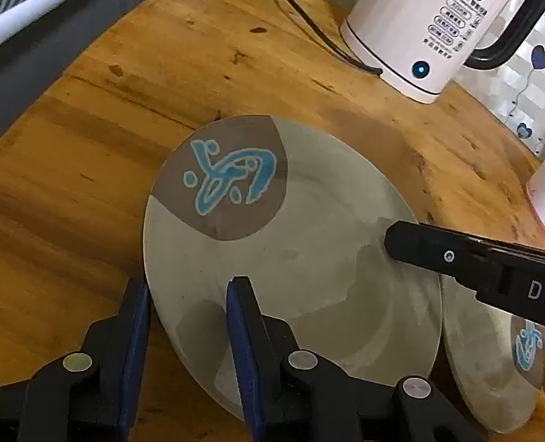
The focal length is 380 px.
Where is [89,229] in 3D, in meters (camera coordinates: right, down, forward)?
(-0.079, 0.005, 0.151)

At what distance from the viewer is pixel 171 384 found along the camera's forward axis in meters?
0.136

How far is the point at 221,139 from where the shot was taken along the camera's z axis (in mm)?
165

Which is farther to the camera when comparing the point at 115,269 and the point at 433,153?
the point at 433,153

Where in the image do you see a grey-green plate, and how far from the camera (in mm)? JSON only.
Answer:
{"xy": [311, 248], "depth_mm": 181}

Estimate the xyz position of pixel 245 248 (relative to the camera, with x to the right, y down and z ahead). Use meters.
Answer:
(-0.011, 0.012, 0.161)

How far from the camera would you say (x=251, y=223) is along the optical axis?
167mm

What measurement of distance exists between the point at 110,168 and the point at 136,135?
1.09 inches

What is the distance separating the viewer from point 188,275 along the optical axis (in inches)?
5.38

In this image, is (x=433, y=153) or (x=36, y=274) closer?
(x=36, y=274)

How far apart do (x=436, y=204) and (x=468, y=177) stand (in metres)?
0.100

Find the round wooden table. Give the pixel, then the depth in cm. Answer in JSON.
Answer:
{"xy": [63, 211], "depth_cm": 14.9}

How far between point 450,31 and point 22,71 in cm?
41.8

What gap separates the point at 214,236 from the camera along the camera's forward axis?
0.498ft

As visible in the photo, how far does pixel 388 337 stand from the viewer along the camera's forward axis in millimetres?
171

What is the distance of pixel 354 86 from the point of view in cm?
33.5

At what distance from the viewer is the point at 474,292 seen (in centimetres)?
23.0

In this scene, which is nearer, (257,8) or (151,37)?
(151,37)

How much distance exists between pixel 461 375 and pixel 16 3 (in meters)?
0.388
